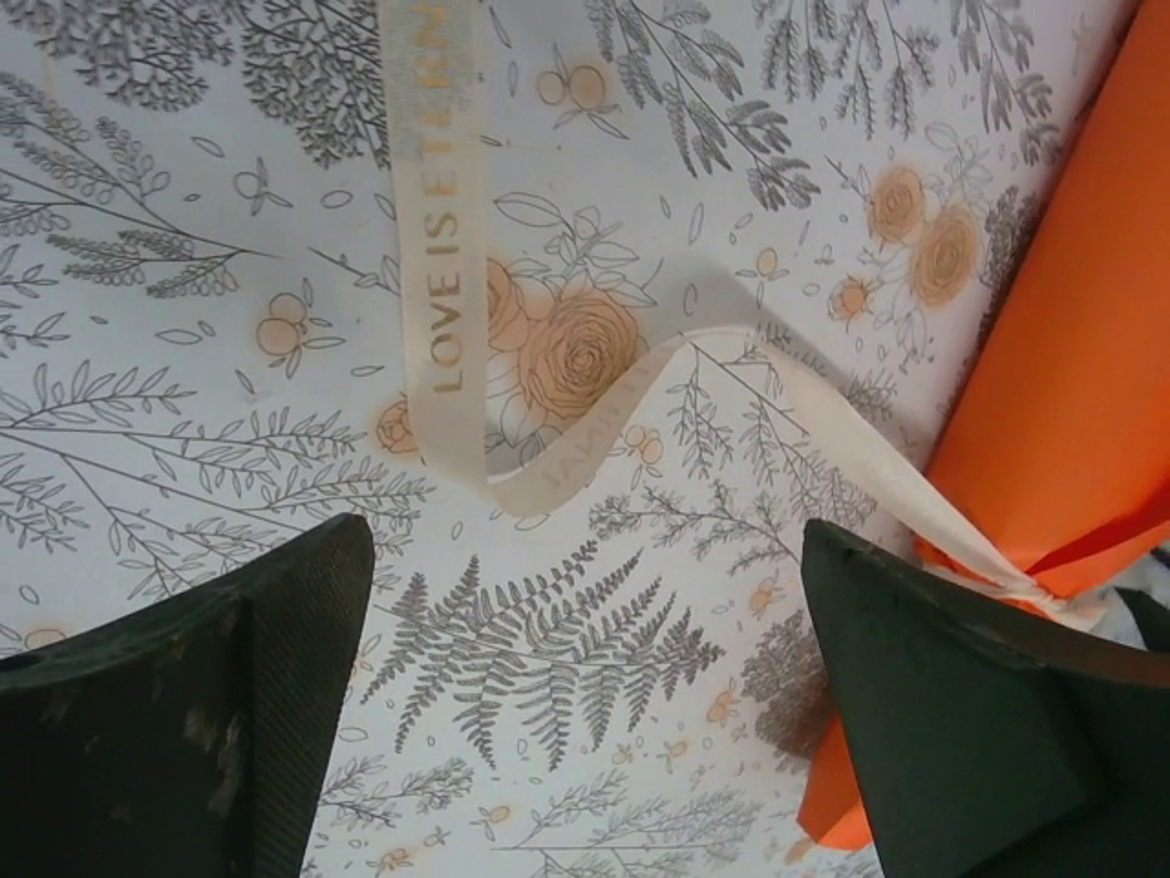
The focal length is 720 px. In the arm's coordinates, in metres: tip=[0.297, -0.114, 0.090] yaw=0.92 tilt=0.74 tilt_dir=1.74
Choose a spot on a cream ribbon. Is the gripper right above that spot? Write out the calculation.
Cream ribbon: at (428, 37)
Where the gripper would land: (446, 425)
Gap right in the image ≈ 0.001 m
Gap up in the image ≈ 0.101 m
Image right, in the arm's axes = (cos(yaw), sin(yaw)) = (cos(0.92), sin(0.92)) = (0.606, 0.796)
Image up, in the arm's axes = (-sin(yaw), cos(yaw)) = (-0.796, 0.606)
Move = gap right × image right + gap up × image up = 0.001 × (0.606, 0.796) + 0.101 × (-0.796, 0.606) = (-0.080, 0.062) m
Target = tip + move = (0.297, -0.114) + (-0.080, 0.062) = (0.217, -0.052) m
Distance to move = √((-0.080)² + 0.062²) = 0.101 m
Lined up (within 0.02 m)? 0.101 ≥ 0.02, so no
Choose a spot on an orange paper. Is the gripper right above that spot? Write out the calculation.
Orange paper: at (1053, 449)
Where the gripper would land: (446, 425)
Gap right in the image ≈ 0.237 m
Gap up in the image ≈ -0.037 m
Image right, in the arm's axes = (cos(yaw), sin(yaw)) = (cos(0.92), sin(0.92)) = (0.606, 0.796)
Image up, in the arm's axes = (-sin(yaw), cos(yaw)) = (-0.796, 0.606)
Move = gap right × image right + gap up × image up = 0.237 × (0.606, 0.796) + (-0.037) × (-0.796, 0.606) = (0.173, 0.166) m
Target = tip + move = (0.297, -0.114) + (0.173, 0.166) = (0.470, 0.052) m
Distance to move = √(0.173² + 0.166²) = 0.240 m
Lined up (within 0.02 m)? 0.240 ≥ 0.02, so no
